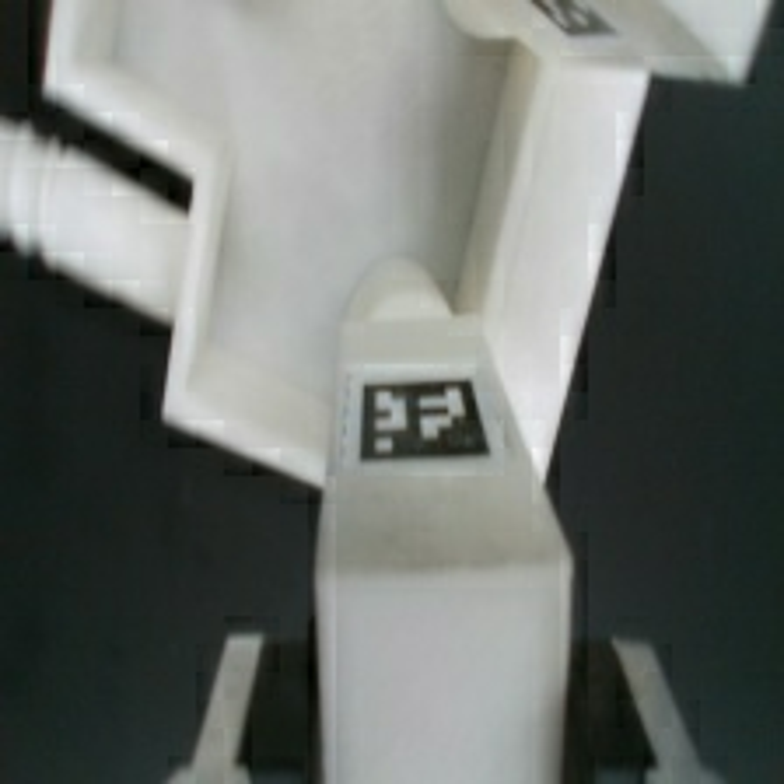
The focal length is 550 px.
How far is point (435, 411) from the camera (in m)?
0.085
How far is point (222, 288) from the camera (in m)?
0.147
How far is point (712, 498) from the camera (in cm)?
17.9
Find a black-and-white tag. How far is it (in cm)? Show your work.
Location: (442, 421)
Edge pixels: (360, 423), (479, 418)
Size in pixels = √((479 - 360)² + (423 - 418)²) = 119 px
True size ≈ 1.8 cm
Distance = focal length · true size / size in pixels = 550 · 1.8 / 119 = 8.3 cm
